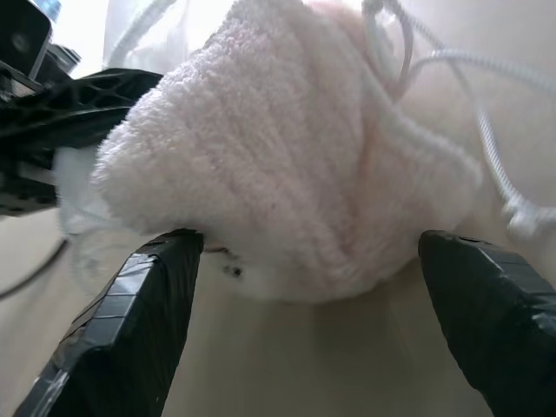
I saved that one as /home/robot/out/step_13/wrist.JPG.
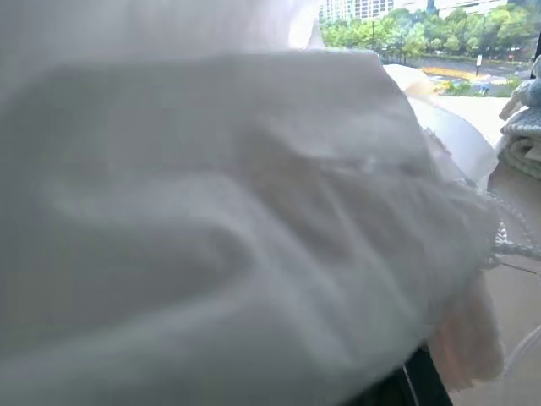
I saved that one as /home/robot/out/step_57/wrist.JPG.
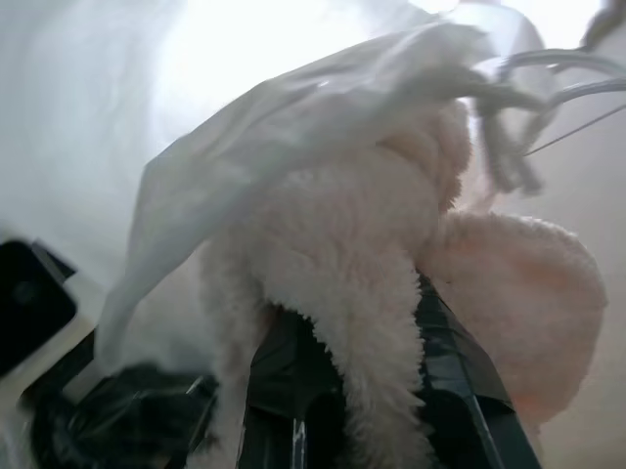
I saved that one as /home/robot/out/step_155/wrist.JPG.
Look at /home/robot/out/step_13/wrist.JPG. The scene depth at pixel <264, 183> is 3.3 in.
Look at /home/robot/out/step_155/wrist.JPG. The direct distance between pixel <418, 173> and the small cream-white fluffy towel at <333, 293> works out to 1.6 in.
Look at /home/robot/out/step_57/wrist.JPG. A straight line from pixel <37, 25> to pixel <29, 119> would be 1.7 in long.
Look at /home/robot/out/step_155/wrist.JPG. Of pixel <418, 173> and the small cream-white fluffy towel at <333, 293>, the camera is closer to the small cream-white fluffy towel at <333, 293>.
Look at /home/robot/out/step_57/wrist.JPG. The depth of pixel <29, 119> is 3.6 in.
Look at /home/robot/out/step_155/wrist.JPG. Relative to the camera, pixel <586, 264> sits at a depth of 4.0 in.
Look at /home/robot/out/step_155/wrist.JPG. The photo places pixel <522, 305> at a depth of 3.9 in.
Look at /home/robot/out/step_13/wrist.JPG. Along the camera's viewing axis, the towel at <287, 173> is 3.4 in out.
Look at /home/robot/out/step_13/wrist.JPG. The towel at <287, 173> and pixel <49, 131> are 3.8 in apart.
